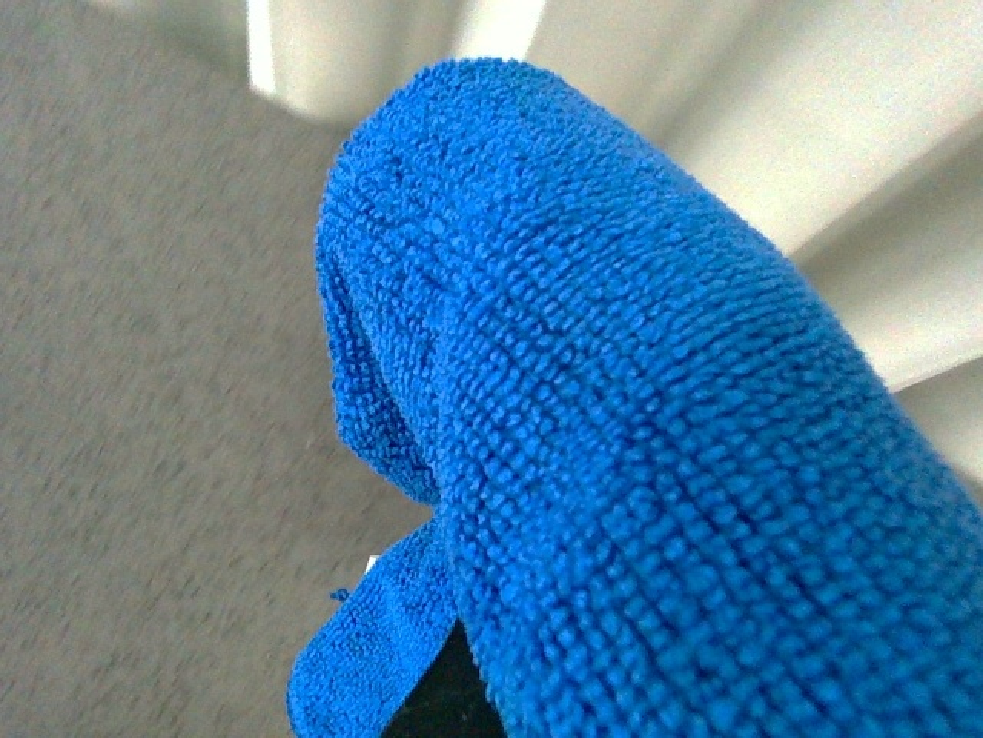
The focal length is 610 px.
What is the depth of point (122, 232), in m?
0.367
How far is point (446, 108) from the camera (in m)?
0.088
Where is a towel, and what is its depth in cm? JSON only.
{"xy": [615, 432], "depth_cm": 6.2}
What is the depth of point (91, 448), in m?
0.317
